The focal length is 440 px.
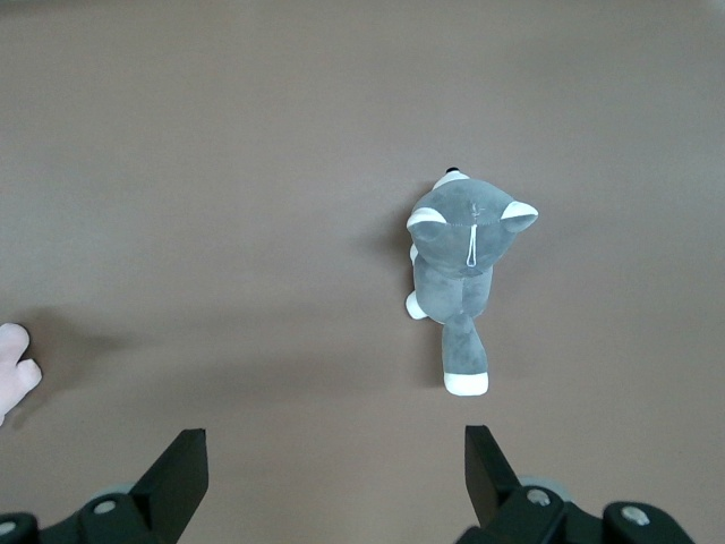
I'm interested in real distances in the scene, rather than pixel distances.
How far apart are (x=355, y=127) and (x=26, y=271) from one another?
49.6 centimetres

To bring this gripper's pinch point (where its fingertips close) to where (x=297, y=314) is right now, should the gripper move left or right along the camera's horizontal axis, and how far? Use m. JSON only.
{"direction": "left", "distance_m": 0.085}

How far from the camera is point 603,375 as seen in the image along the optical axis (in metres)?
0.643

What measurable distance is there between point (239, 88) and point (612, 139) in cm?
52.8

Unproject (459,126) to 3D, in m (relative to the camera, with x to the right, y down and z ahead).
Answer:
(0.131, -0.206, 0.611)

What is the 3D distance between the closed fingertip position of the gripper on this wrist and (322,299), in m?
0.460

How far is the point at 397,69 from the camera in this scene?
0.602 metres

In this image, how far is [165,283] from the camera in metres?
0.610

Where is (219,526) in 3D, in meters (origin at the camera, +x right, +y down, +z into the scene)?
(-0.214, 0.370, 0.637)

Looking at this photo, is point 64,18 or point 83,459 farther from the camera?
point 83,459

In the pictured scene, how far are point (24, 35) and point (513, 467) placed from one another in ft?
2.987

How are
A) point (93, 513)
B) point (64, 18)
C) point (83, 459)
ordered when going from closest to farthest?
point (93, 513), point (64, 18), point (83, 459)

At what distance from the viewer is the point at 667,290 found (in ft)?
2.095

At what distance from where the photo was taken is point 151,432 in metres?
0.623

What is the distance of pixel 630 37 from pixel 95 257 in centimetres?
81.0

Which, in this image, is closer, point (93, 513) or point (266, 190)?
point (93, 513)

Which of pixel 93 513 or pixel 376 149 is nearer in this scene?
pixel 93 513

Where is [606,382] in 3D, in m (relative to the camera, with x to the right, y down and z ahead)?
(0.357, 0.161, 0.644)

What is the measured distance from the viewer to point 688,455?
65.7 cm

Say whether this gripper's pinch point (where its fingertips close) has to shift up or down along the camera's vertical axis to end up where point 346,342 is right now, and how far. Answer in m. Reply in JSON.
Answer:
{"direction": "down", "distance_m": 0.039}

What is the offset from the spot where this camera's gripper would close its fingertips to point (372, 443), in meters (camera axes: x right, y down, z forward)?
(0.021, 0.188, 0.474)

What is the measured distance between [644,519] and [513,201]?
1.362 ft

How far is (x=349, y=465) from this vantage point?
639mm

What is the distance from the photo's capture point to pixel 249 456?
63.1cm

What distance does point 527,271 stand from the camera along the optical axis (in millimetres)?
628

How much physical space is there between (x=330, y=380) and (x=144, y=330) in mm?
271

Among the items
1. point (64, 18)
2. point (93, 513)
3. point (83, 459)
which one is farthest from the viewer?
point (83, 459)
